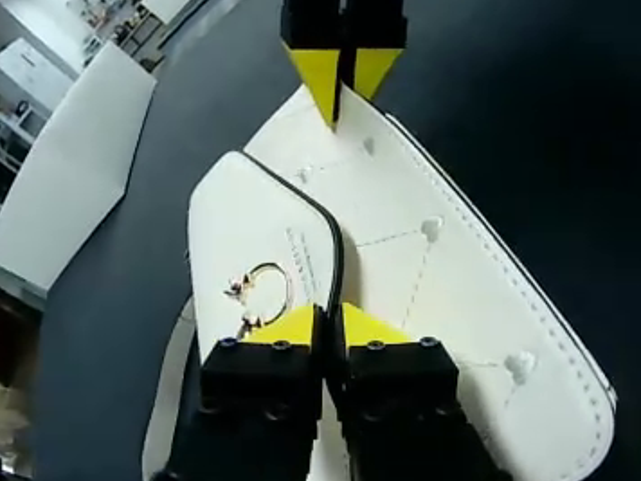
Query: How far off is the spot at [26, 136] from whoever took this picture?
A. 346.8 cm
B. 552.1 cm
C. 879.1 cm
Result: A.
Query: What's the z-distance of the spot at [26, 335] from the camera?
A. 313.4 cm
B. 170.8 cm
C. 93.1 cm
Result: A.
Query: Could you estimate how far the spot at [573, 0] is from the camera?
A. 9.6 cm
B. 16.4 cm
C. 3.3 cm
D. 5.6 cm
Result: B.
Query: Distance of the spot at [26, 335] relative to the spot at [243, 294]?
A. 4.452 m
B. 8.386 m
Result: A.
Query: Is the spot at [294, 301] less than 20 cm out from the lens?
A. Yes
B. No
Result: A.
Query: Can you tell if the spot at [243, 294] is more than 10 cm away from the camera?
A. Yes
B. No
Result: A.
